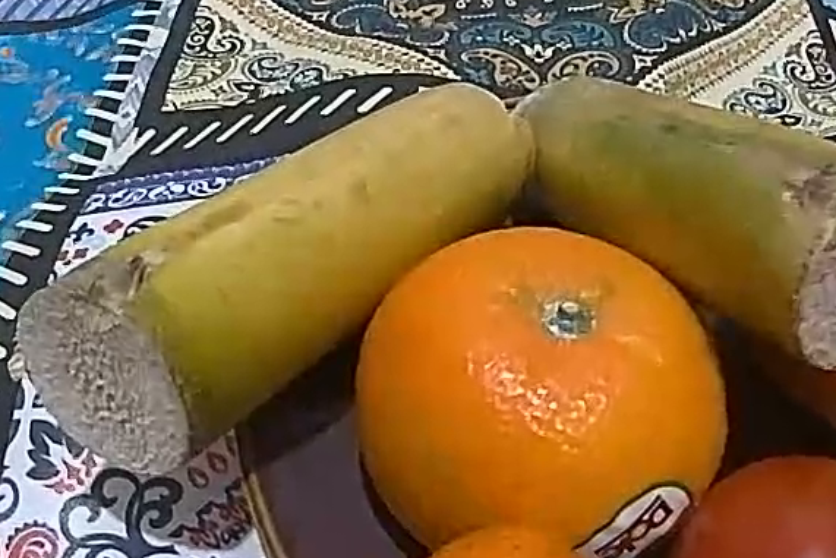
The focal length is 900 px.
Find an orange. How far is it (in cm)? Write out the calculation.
Pixel: (536, 380)
Endpoints: (356, 375), (723, 412)
Size in pixels = sqrt((723 - 356)^2 + (412 - 375)^2) = 369 px
True size ≈ 5.9 cm
Distance = focal length * true size / size in pixels = 900 * 5.9 / 369 = 14.4 cm
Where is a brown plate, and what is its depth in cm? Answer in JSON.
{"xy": [333, 545], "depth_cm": 14.5}
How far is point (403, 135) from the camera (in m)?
0.164
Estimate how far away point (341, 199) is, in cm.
14.7
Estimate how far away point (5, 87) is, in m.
0.261
